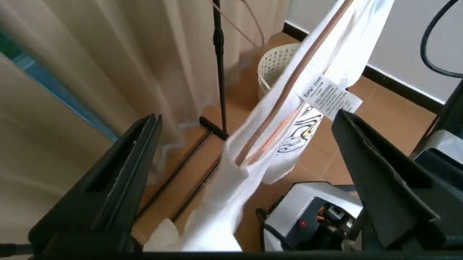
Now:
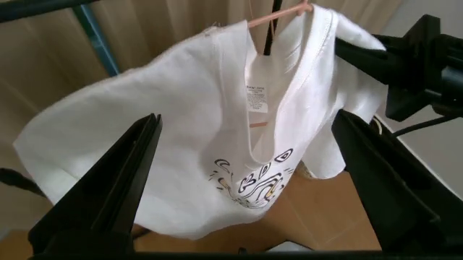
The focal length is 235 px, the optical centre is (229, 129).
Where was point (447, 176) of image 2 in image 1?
[400, 72]
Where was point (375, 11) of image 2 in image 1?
out of view
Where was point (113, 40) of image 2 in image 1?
[32, 46]
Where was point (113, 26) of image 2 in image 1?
[22, 26]
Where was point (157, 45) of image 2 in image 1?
[87, 36]
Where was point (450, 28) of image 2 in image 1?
out of view
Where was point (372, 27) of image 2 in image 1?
out of view
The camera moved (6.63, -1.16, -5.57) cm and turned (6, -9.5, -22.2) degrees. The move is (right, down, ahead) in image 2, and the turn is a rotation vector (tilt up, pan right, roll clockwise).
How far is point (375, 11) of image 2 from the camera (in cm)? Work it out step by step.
Match in image 1: out of view, so can't triangulate
Estimated depth: about 99.5 cm
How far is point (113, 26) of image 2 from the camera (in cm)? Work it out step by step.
Match in image 1: (22, 26)
Lens distortion: small
With the camera's turn undone = (22, 26) rotated by (-6, 9.5, 22.2) degrees = (130, 10)
Disparity in x = 130 - 113 = 17 px
Pixels from centre = 130 - 229 = -99 px
Depth = (focal length * move right - pixels from centre * move ahead) / disparity = (235 * 6.63 - (-99) * (-5.57)) / 17 = (1558.05 - 551.43) / 17 = 1006.62 / 17 = 59.2 cm
